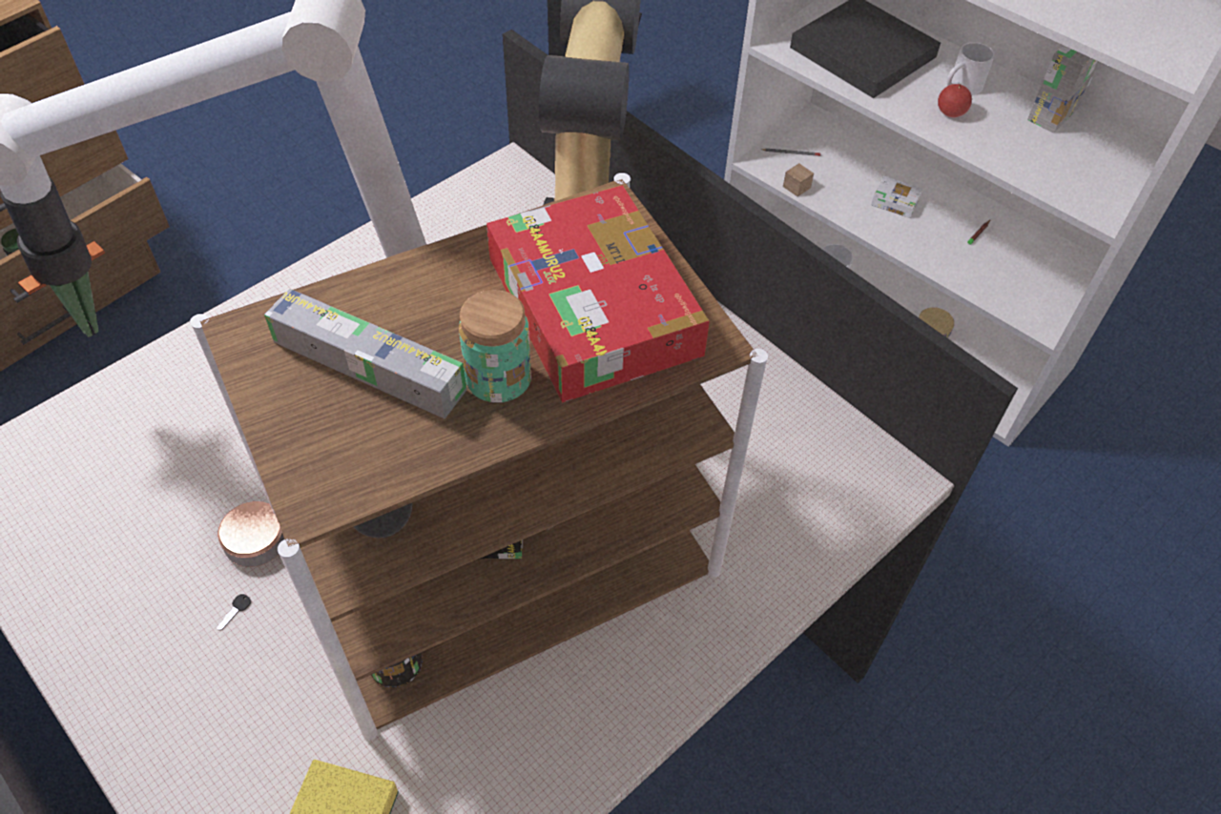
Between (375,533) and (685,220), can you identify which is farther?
(685,220)

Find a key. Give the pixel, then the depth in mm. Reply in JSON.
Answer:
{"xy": [237, 607], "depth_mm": 1389}

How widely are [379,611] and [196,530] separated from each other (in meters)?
0.385

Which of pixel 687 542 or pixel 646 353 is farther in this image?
pixel 687 542

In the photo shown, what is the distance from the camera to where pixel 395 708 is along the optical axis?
130.9 cm

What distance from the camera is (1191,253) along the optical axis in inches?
110.69

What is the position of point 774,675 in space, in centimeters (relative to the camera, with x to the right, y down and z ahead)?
(31.7, 52.0, 209.3)

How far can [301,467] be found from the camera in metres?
0.985

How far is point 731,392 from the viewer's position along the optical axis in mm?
1620

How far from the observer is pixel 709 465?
5.054ft

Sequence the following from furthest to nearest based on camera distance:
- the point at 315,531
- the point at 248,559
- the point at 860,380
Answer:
the point at 860,380
the point at 248,559
the point at 315,531

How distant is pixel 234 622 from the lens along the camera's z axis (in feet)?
4.527

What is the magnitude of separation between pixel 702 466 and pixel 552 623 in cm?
32.3

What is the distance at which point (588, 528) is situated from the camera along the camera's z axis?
129.4 cm

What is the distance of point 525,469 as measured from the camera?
1.166m

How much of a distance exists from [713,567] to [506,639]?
28.4 cm

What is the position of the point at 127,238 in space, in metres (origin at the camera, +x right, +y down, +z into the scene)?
(-1.022, -0.356, 2.286)

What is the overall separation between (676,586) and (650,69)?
219.6 centimetres
